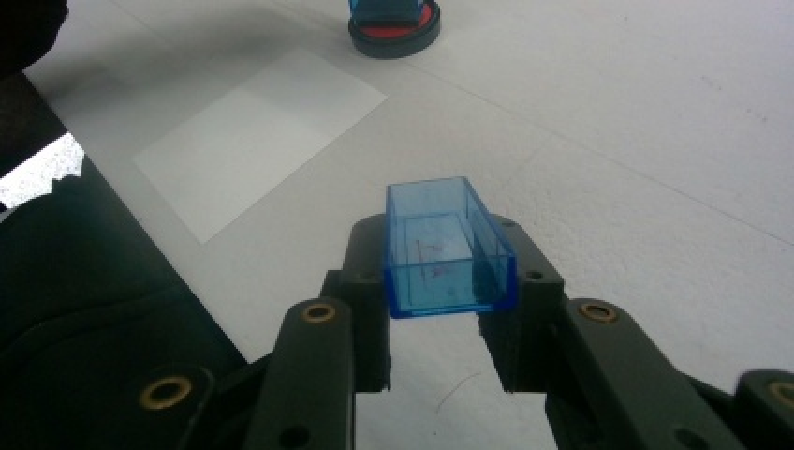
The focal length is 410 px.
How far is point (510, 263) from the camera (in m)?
0.075
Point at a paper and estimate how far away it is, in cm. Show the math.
Pixel: (233, 152)
Opposite edges: (168, 201), (335, 68)
Apparent size = sqrt((335 - 168)^2 + (201 - 68)^2) = 213 px
Real size ≈ 14.5 cm
Depth = focal length * real size / apparent size = 410 * 14.5 / 213 = 27.9 cm
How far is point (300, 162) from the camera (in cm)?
25.1
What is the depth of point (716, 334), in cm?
16.3
